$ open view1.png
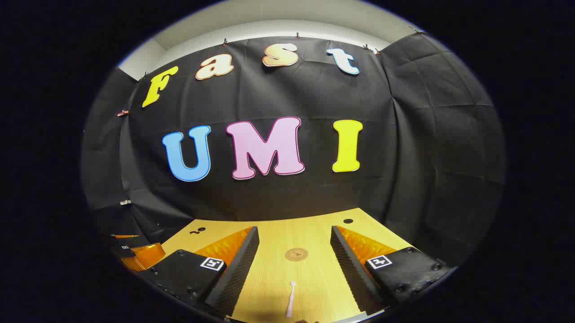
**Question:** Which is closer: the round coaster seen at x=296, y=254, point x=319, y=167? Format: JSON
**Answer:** {"estimate": "round coaster seen at x=296, y=254"}

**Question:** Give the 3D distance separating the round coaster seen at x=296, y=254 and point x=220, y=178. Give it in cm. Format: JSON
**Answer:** {"estimate_cm": 55.6}

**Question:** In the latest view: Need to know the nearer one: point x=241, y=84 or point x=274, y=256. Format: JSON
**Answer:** {"estimate": "point x=274, y=256"}

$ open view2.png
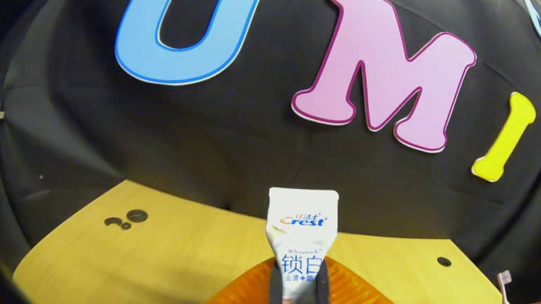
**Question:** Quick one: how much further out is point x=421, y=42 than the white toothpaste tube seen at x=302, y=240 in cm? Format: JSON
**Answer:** {"estimate_cm": 17.8}

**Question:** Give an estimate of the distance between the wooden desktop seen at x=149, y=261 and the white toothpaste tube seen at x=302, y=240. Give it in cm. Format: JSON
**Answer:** {"estimate_cm": 36.1}

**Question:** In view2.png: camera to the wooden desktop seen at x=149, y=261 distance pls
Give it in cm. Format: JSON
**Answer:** {"estimate_cm": 32.3}

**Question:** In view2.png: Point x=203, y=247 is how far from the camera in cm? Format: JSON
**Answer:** {"estimate_cm": 40.1}

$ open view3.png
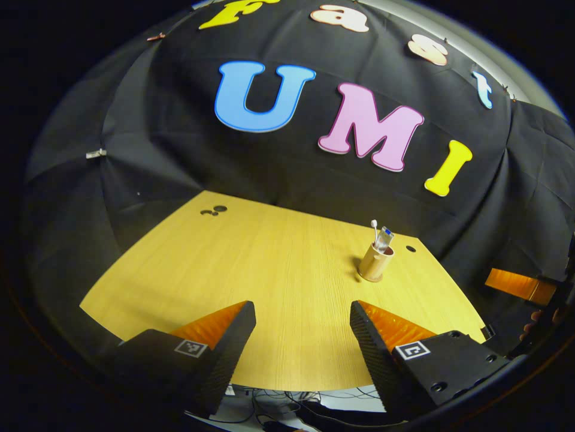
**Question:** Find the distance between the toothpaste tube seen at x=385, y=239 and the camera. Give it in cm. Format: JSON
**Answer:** {"estimate_cm": 49.3}

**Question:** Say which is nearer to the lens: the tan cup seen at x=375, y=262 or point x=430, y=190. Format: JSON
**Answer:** {"estimate": "tan cup seen at x=375, y=262"}

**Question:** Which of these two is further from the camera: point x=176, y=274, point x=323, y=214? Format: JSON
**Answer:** {"estimate": "point x=323, y=214"}

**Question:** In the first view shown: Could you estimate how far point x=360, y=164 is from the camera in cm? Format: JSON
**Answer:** {"estimate_cm": 73.9}

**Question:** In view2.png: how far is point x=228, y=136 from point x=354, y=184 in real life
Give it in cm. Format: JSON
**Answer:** {"estimate_cm": 28.5}

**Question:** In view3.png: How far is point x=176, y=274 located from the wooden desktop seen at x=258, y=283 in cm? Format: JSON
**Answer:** {"estimate_cm": 21.9}

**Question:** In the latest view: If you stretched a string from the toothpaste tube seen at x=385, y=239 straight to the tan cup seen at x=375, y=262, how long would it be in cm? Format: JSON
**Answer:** {"estimate_cm": 8.5}

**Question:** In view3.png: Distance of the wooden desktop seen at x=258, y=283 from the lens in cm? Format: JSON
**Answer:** {"estimate_cm": 45.8}

